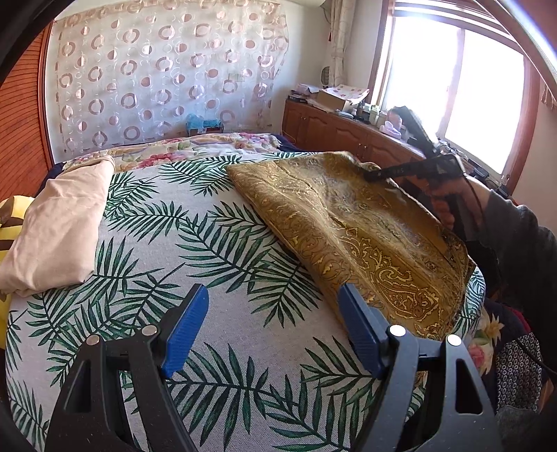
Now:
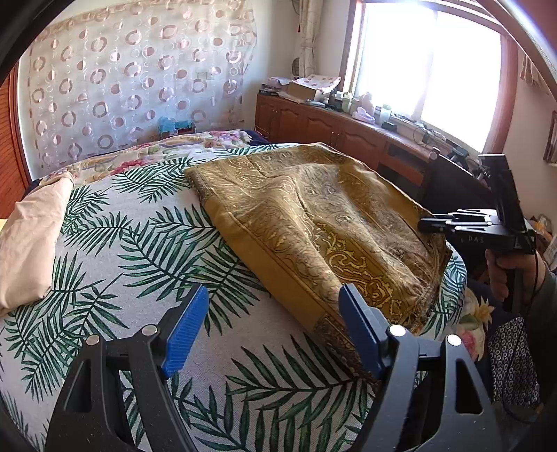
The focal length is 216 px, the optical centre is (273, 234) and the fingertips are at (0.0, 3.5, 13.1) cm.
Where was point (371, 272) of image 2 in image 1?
[417, 284]
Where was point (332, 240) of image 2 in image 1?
[379, 256]
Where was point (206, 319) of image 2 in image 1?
[279, 312]
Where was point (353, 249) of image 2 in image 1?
[399, 264]
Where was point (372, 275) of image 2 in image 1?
[418, 287]
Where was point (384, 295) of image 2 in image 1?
[433, 303]
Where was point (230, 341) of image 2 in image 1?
[303, 332]
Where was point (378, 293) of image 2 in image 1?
[427, 301]
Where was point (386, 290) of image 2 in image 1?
[433, 298]
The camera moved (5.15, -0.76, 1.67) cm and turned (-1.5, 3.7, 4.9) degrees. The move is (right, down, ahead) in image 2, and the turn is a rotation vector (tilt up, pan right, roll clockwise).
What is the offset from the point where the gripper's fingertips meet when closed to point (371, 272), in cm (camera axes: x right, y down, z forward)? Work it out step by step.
In image 1: (417, 284)
Lens distortion: too large to triangulate
Depth by eye ≈ 18.0 cm
Right of the camera ≈ 8.9 cm
Down from the camera ≈ 3.5 cm
From the fingertips = (right, down, depth) − fingertips = (8.9, 3.5, 18.0) − (0.0, 3.5, 13.1) = (8.9, 0.0, 4.9) cm
If I closed now, would that point be between the fingertips? no
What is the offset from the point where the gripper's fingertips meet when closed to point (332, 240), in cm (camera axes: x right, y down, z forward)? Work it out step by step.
In image 1: (379, 256)
Lens distortion: too large to triangulate
Depth by eye ≈ 20.9 cm
Right of the camera ≈ 5.9 cm
Down from the camera ≈ 0.6 cm
From the fingertips = (right, down, depth) − fingertips = (5.9, 0.6, 20.9) − (0.0, 3.5, 13.1) = (5.9, -2.9, 7.8) cm
If I closed now, would that point be between the fingertips? no
